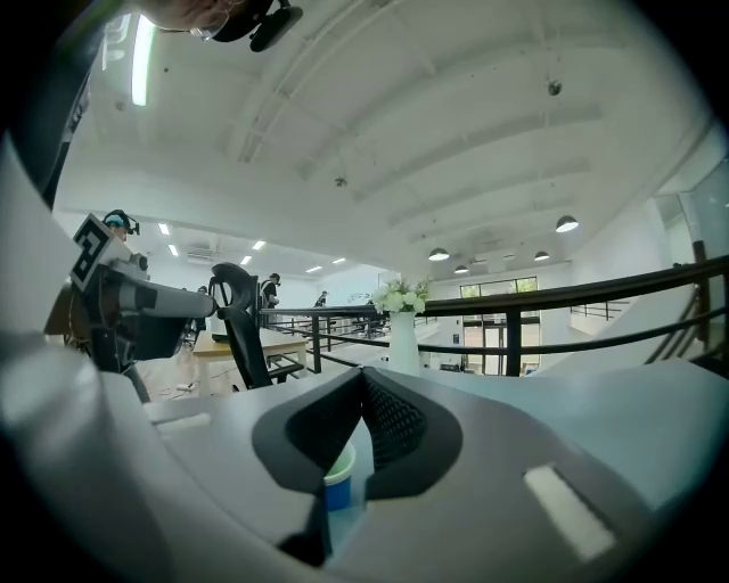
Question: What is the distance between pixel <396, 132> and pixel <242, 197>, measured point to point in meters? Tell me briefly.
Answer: distance from pixel <396, 132> to pixel <242, 197> is roughly 2.60 m

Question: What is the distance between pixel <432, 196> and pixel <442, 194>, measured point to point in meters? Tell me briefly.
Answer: distance from pixel <432, 196> to pixel <442, 194> is roughly 0.24 m

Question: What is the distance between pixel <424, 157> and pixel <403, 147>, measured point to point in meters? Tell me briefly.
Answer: distance from pixel <424, 157> to pixel <403, 147> is roughly 0.46 m

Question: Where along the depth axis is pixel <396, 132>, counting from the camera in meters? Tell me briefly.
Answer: The distance from the camera to pixel <396, 132> is 2.11 m.

